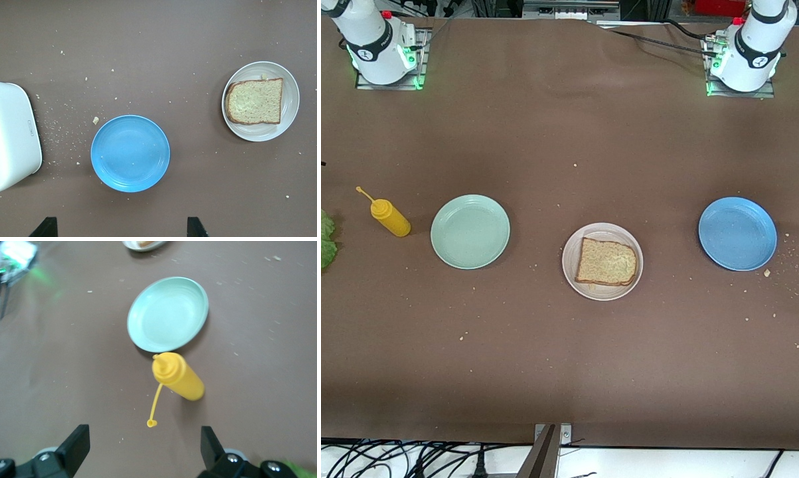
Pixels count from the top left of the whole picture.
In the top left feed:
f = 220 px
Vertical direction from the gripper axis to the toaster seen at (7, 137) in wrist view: Up.
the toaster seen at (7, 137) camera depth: 41.6 centimetres.
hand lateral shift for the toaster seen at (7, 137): 23.6 centimetres to the left.
